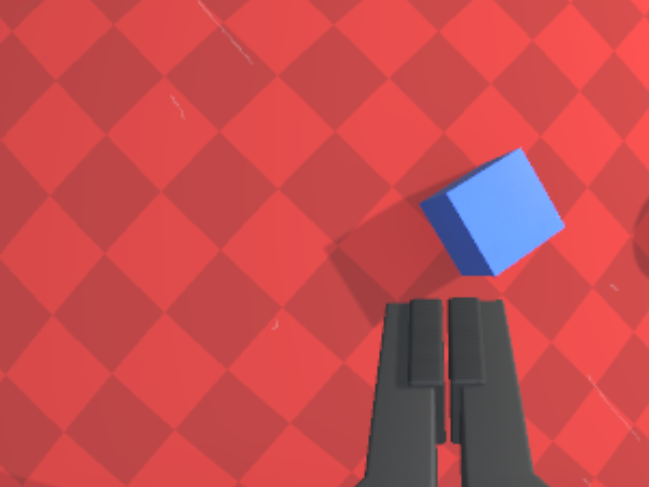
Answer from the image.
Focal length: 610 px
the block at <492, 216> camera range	19 cm
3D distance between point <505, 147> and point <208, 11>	13 cm
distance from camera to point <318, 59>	22 cm
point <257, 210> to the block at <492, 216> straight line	8 cm
